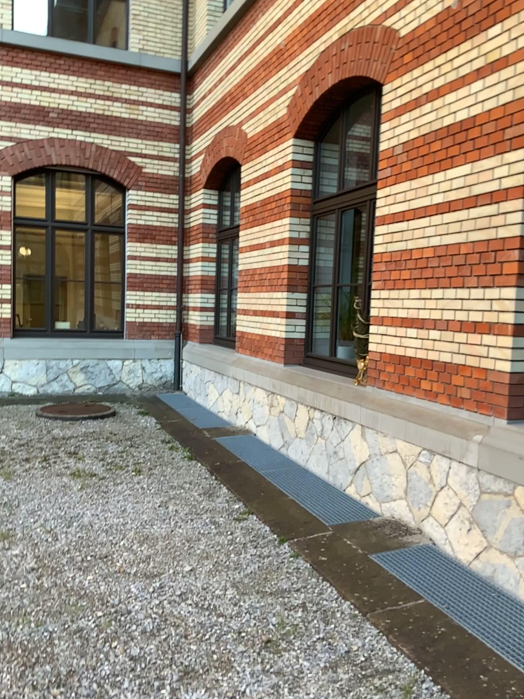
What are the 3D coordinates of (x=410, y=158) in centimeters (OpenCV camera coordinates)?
(107, -137, 456)

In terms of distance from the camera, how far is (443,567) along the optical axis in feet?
12.2

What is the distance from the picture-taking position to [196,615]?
3198mm

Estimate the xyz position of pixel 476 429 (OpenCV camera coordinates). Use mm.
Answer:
(1308, 485, 3851)

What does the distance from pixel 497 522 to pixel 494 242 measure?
5.33 ft

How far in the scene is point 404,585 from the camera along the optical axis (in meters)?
3.51

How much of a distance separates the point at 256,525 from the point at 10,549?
5.28ft

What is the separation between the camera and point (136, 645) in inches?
115

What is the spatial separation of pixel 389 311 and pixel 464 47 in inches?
73.4

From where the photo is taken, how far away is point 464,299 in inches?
157

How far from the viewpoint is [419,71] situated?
444 centimetres

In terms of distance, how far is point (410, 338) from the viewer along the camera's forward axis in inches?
181

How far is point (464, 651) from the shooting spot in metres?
2.88

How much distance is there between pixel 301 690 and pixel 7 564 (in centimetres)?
200

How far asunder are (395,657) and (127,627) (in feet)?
4.17

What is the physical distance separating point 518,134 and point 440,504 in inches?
90.2

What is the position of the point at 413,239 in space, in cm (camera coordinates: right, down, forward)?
(108, -79, 454)

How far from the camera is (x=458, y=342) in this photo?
4.05 meters
